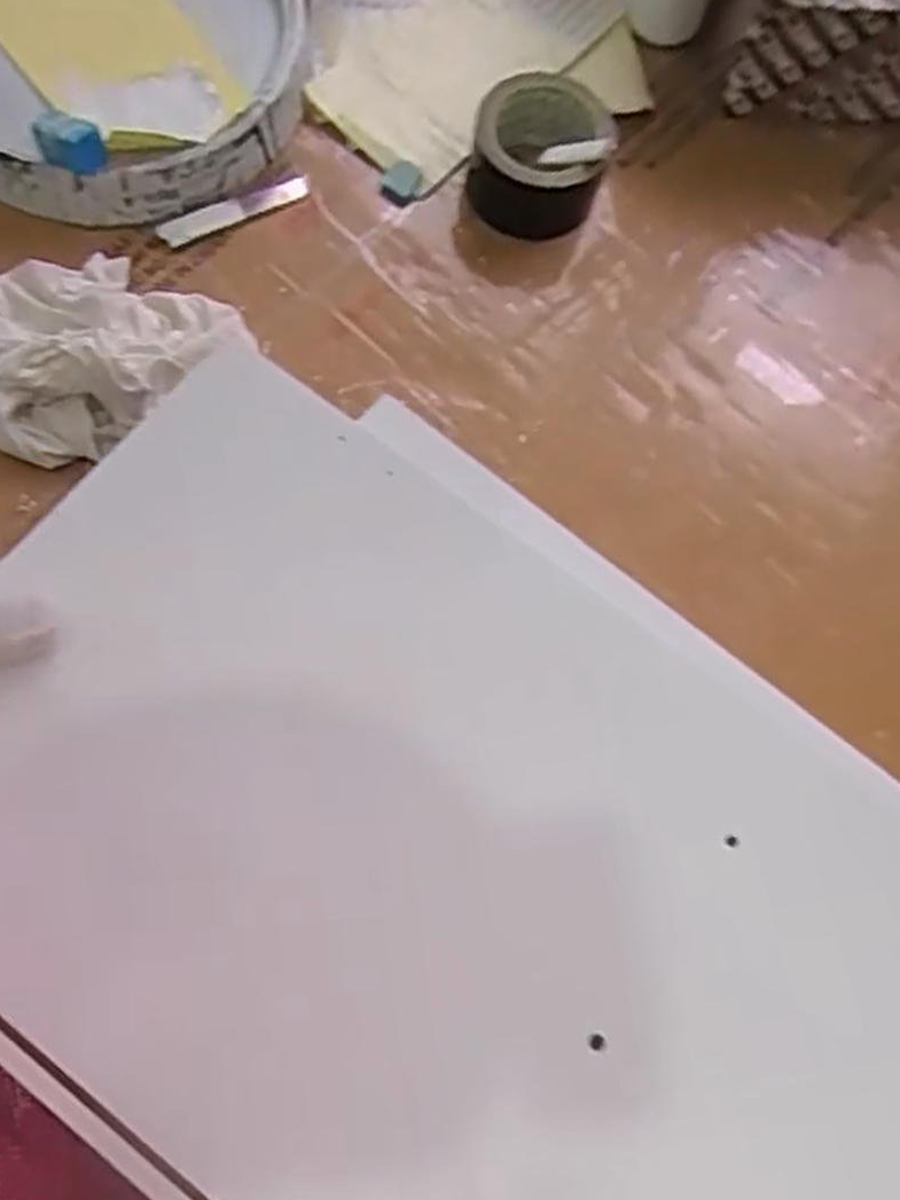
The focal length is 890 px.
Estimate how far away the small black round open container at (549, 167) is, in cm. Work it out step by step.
Endpoints: (540, 71), (540, 241)
True size ≈ 11.9 cm
Apparent size = 241 − 71 = 170 px
Distance from the camera = focal length × true size ÷ apparent size = 890 × 11.9 ÷ 170 = 62.3 cm
